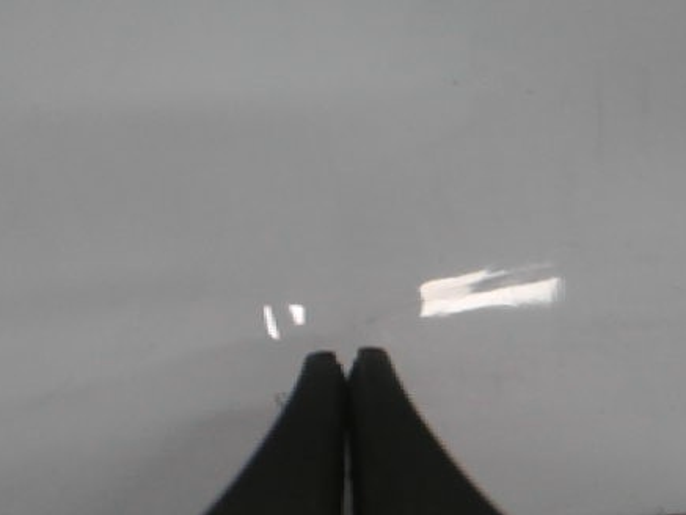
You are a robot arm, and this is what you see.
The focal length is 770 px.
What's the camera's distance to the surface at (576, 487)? 5.9 inches
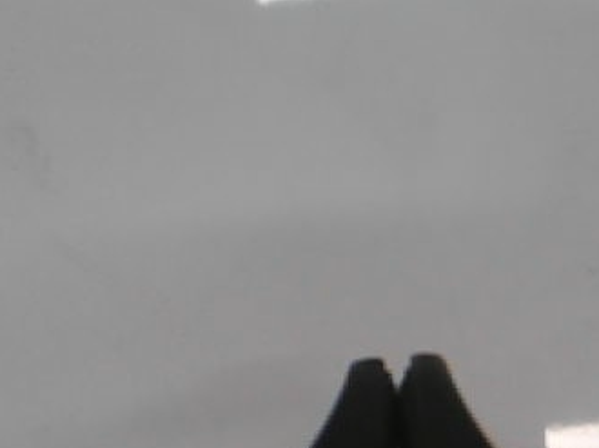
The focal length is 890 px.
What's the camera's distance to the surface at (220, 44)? 7.3 inches
